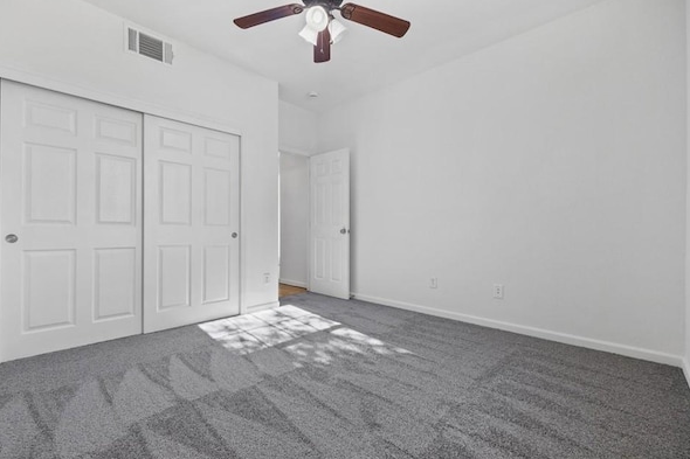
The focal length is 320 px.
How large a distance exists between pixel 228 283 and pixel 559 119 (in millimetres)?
3576

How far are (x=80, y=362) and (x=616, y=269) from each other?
13.3 feet

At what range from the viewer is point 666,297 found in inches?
92.1

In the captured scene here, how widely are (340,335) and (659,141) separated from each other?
2.87 metres

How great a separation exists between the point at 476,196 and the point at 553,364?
5.42ft

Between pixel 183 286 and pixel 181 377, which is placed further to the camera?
pixel 183 286

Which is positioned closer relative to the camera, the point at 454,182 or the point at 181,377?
the point at 181,377

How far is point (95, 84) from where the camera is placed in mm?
2604

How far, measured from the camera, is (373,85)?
4082 mm

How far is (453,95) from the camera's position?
348 cm

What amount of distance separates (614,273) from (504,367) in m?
1.20

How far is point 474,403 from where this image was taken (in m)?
1.79

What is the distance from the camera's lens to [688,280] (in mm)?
2181

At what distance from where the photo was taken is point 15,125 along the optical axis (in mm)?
2284

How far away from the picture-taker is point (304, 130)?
485 centimetres

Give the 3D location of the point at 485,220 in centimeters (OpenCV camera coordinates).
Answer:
(142, -10, 323)

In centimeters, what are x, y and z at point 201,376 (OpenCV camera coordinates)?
(-93, 95, 206)

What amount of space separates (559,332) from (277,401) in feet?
8.02

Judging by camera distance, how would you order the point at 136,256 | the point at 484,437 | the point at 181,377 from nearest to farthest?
the point at 484,437 → the point at 181,377 → the point at 136,256

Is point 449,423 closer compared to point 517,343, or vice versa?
point 449,423

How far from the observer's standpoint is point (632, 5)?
2454 mm

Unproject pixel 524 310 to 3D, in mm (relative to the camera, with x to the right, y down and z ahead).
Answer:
(1659, 744, 2974)

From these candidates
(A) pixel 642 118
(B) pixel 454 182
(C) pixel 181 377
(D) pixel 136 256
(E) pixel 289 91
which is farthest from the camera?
(E) pixel 289 91
